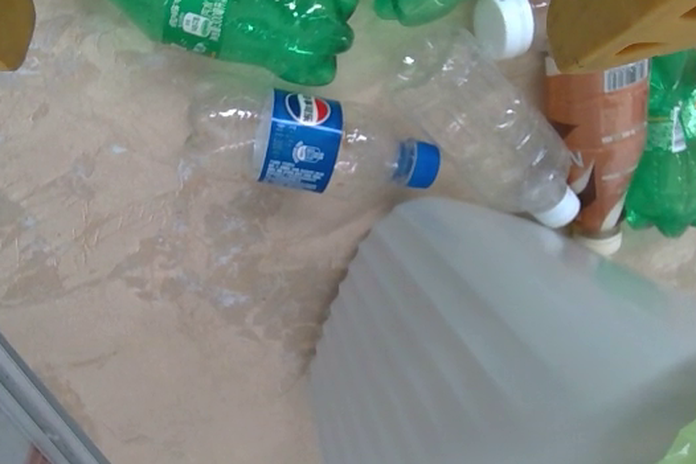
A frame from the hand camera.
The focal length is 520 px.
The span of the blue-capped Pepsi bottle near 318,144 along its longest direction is 15.4cm.
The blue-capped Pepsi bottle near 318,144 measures 5.4cm across.
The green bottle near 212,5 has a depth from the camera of 26.0cm.
